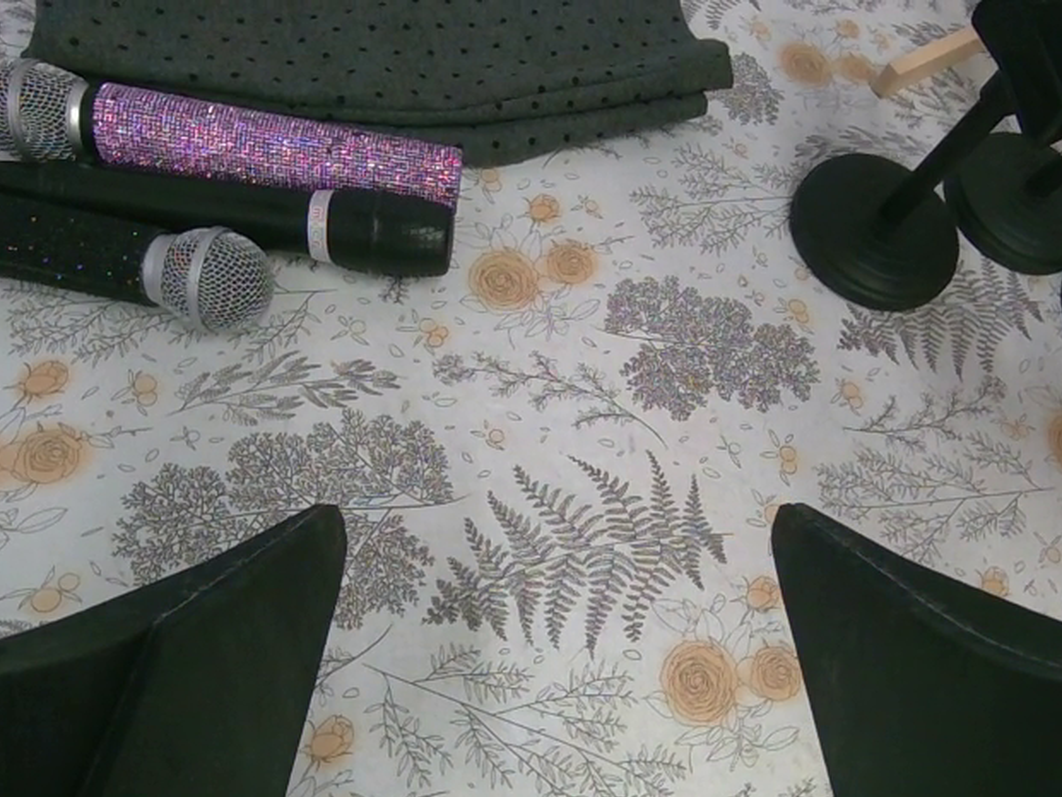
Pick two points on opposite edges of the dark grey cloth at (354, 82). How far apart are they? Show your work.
Real size ~ 34.4 cm
Endpoints: (125, 82), (731, 82)
Size in pixels = 731 - 125 = 606 px
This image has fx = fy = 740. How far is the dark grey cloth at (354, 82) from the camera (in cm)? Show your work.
Depth = focal length * real size / size in pixels = 740 * 34.4 / 606 = 42.0 cm
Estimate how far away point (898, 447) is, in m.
0.43
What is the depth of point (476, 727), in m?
0.34
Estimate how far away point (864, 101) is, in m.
0.52
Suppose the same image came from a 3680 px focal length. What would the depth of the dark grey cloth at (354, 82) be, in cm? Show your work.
Depth = focal length * real size / size in pixels = 3680 * 34.4 / 606 = 208.9 cm
